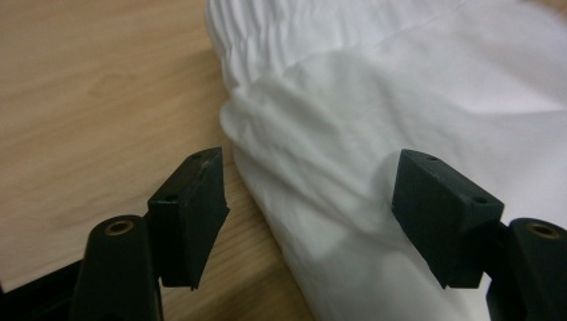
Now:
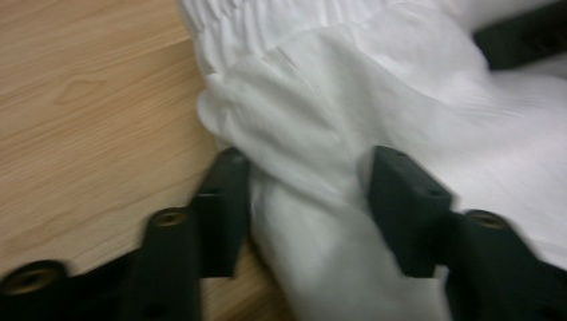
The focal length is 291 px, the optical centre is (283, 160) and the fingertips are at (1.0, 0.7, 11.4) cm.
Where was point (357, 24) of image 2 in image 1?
[371, 46]
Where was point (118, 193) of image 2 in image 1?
[152, 180]
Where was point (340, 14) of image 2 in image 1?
[355, 36]
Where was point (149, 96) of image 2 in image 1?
[177, 92]
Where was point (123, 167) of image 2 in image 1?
[156, 157]
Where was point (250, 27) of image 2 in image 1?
[273, 46]
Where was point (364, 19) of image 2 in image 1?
[377, 41]
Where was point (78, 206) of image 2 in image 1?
[115, 189]
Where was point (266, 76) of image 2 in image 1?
[285, 91]
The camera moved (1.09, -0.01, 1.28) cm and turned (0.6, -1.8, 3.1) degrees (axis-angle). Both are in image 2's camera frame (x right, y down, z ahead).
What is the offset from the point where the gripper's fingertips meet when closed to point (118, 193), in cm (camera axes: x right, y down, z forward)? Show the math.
In image 1: (152, 180)
Lens distortion: small
Without the rotation = (152, 180) rotated by (-0.6, 1.8, -3.1) degrees = (164, 189)
Disparity in x = 164 - 118 = 46 px
Pixels from centre = 164 - 283 = -119 px
Depth = (focal length * move right - pixels from centre * move ahead) / disparity = (291 * 1.09 - (-119) * 1.28) / 46 = (317.19 - (-152.32)) / 46 = 469.51 / 46 = 10.2 cm
Right of the camera = (x - centre x) * depth / focal length = (118 - 283) * 10.2 / 291 = -5.8 cm
Down from the camera = (y - centre y) * depth / focal length = (193 - 160) * 10.2 / 291 = 1.2 cm
From the fingertips = (right, down, depth) - fingertips = (-5.8, 1.2, 10.2) - (1.0, 0.7, 11.4) = (-6.8, 0.5, -1.2) cm
Between the fingers? no
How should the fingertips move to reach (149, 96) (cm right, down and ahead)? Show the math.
In image 1: (177, 92)
Lens distortion: small
Without the rotation = (177, 92) rotated by (-0.6, 1.8, -3.1) degrees = (184, 101)
Disparity in x = 184 - 149 = 35 px
Pixels from centre = 184 - 283 = -99 px
Depth = (focal length * move right - pixels from centre * move ahead) / disparity = (291 * 1.09 - (-99) * 1.28) / 35 = (317.19 - (-126.72)) / 35 = 443.91 / 35 = 12.7 cm
Right of the camera = (x - centre x) * depth / focal length = (149 - 283) * 12.7 / 291 = -5.8 cm
Down from the camera = (y - centre y) * depth / focal length = (96 - 160) * 12.7 / 291 = -2.8 cm
From the fingertips = (right, down, depth) - fingertips = (-5.8, -2.8, 12.7) - (1.0, 0.7, 11.4) = (-6.8, -3.5, 1.3) cm
Between the fingers? no
